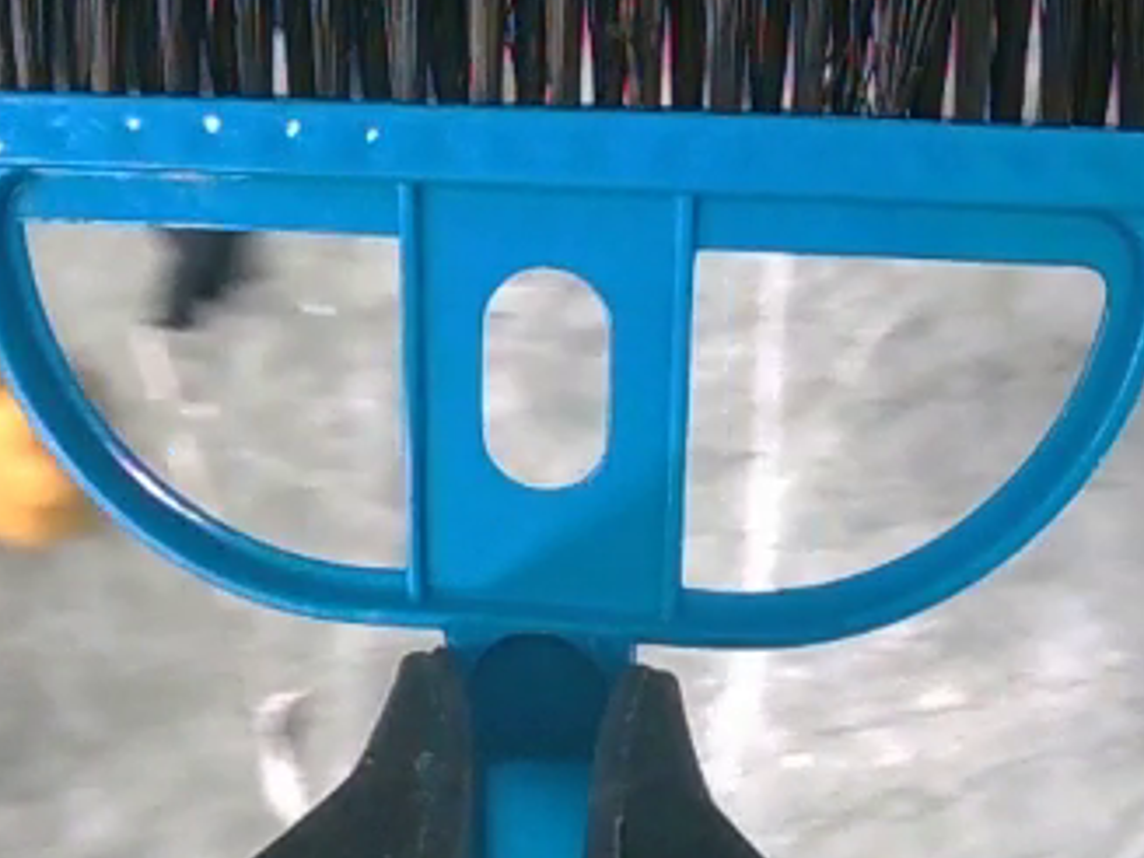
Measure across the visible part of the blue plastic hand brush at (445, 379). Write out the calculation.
Physical size: about 10.1 cm
Edges: (3, 371), (1133, 392)
Size in the image = sqrt((1133 - 3)^2 + (392 - 371)^2) = 1130 px
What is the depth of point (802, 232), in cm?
12.5
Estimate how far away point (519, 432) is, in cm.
26.8
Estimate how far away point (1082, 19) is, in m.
0.12
